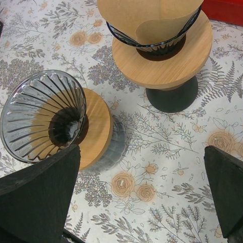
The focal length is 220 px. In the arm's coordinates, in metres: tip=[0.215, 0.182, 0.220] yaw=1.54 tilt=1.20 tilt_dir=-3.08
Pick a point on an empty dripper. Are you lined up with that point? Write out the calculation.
Empty dripper: at (45, 119)
Where the gripper would land if lowered straight down: (175, 176)
Offset right in the image ≈ -0.156 m
Offset up in the image ≈ 0.068 m
Image right, in the arm's axes = (cos(yaw), sin(yaw)) = (cos(1.54), sin(1.54)) = (0.031, 1.000)
Image up, in the arm's axes = (-sin(yaw), cos(yaw)) = (-1.000, 0.031)
Move = offset right × image right + offset up × image up = -0.156 × (0.031, 1.000) + 0.068 × (-1.000, 0.031) = (-0.073, -0.154) m
Target = tip + move = (0.215, 0.182) + (-0.073, -0.154) = (0.142, 0.028) m
Length of the move = √((-0.073)² + (-0.154)²) = 0.170 m
Lined up (within 0.02 m)? 0.170 ≥ 0.02, so no
